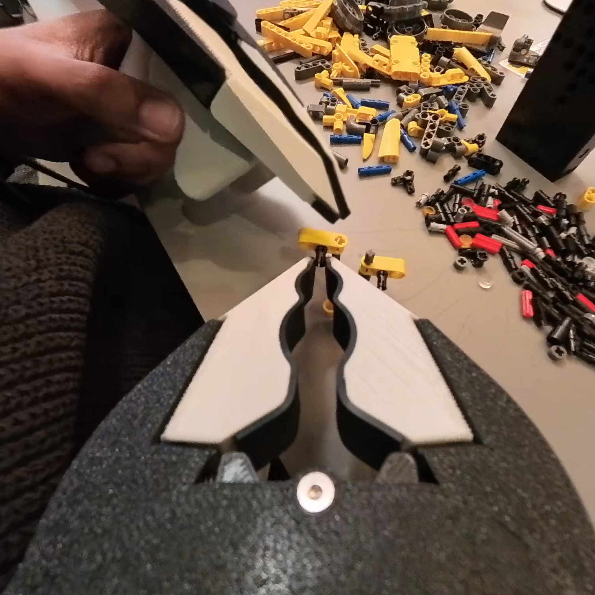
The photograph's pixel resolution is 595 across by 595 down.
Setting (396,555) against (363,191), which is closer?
(396,555)

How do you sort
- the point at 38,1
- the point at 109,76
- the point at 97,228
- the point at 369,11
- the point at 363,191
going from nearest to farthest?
the point at 109,76
the point at 97,228
the point at 363,191
the point at 369,11
the point at 38,1

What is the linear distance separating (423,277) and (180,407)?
151mm

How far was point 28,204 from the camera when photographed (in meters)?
0.171

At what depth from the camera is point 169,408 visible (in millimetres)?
73

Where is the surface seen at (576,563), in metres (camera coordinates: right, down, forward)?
(0.042, 0.040, 0.045)

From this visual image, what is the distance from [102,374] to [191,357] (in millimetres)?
80

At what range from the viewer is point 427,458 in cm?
6.0

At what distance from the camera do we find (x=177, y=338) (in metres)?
0.171

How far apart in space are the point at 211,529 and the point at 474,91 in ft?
1.081

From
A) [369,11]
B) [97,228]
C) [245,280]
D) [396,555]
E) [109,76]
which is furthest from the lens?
[369,11]

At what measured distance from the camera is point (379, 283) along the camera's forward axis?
16.1 centimetres

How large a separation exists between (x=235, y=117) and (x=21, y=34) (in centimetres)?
10.9

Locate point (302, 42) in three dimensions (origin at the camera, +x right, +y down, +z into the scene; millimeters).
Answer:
(6, -230, 283)

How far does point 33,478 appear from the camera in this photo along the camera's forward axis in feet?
0.292

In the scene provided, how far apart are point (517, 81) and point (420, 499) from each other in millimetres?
362

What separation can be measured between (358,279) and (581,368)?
0.136 metres

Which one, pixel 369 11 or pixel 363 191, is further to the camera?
pixel 369 11

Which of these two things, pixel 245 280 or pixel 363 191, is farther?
pixel 363 191

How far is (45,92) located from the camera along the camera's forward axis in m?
0.142

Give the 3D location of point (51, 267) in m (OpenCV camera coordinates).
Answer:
(-0.087, -0.011, 0.123)

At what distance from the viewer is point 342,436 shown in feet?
0.261

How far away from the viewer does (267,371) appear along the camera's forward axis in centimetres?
8.0
